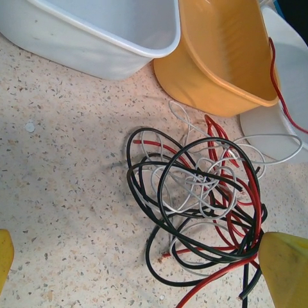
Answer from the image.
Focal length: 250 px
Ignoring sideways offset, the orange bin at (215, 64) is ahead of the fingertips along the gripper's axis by 31.6 centimetres.
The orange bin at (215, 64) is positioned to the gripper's right.
